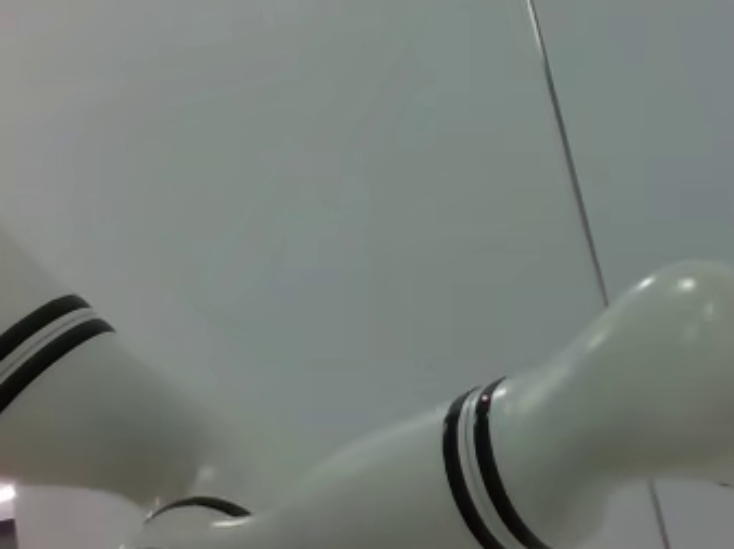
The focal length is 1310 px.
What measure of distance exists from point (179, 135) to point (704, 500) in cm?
39.5

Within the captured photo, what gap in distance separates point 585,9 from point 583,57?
0.031 m

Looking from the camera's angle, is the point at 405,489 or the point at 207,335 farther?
the point at 207,335

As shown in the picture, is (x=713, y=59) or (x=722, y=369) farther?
(x=713, y=59)

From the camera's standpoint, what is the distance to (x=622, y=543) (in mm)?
774

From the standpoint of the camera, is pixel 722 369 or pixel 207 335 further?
pixel 207 335

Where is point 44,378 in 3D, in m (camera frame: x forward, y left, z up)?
(0.534, 0.128, -0.041)

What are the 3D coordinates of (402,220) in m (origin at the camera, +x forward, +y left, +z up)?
(0.817, -0.022, 0.034)

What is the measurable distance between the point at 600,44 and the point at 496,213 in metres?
0.127

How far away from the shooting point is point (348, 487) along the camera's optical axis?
48.5 cm

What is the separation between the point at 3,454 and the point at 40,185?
1.107 feet

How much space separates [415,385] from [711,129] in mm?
242

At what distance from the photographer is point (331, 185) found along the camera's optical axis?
32.50 inches

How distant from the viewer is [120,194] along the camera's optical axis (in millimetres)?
839

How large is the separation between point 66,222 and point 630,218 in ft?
1.155

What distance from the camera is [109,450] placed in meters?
0.542

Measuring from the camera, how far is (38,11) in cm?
86.5

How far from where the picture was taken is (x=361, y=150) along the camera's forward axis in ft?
2.713

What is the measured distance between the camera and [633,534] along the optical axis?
77.5 cm

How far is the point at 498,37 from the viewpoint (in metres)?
0.830

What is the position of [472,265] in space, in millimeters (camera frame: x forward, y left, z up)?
(808, -65, 5)
